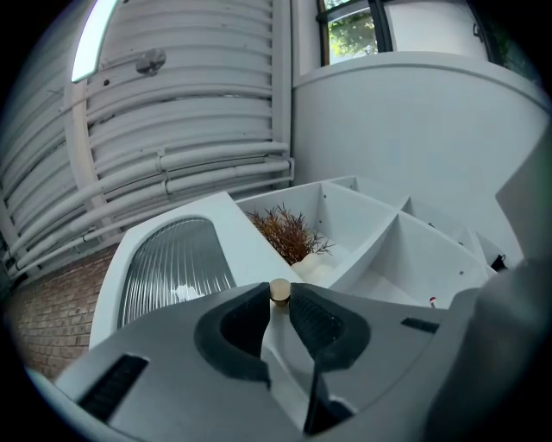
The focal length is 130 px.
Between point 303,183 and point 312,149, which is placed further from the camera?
point 303,183

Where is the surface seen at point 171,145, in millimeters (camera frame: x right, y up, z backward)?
(-911, 626, -840)

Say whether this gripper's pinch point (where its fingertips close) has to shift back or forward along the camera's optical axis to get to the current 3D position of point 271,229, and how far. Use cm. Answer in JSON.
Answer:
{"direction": "forward", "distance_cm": 18.1}

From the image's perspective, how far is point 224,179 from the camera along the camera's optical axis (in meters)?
0.887

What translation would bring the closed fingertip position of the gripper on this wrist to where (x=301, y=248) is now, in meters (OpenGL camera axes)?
(0.051, -0.021, -0.210)

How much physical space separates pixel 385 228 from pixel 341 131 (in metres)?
0.892

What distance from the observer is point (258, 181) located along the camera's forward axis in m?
1.103

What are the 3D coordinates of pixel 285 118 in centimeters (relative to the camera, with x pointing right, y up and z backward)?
(6.9, 98.7, -110.0)

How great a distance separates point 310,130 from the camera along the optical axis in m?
1.034

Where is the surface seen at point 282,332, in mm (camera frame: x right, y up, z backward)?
(4, -106, -99)

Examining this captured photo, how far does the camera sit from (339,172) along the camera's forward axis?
3.122 feet

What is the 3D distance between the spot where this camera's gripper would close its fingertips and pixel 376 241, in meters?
0.225

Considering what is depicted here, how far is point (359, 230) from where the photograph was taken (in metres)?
0.446

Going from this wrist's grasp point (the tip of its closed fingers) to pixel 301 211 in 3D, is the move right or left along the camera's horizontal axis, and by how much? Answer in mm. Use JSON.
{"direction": "right", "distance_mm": 89}

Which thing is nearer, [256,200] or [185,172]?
[256,200]

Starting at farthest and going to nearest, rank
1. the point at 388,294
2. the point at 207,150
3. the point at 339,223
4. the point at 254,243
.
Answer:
the point at 207,150
the point at 339,223
the point at 388,294
the point at 254,243

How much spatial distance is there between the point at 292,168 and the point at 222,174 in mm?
644

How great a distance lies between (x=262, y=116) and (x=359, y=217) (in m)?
1.379

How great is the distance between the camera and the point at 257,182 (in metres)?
1.089

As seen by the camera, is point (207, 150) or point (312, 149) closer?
point (207, 150)

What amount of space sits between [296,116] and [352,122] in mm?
615

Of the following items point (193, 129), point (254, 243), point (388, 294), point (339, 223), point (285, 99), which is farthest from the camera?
point (285, 99)

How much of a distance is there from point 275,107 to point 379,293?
64.29 inches

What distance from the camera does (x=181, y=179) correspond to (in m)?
0.728

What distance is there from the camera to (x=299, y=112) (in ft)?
3.407

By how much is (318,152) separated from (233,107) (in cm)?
91.6

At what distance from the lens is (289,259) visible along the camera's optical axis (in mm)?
295
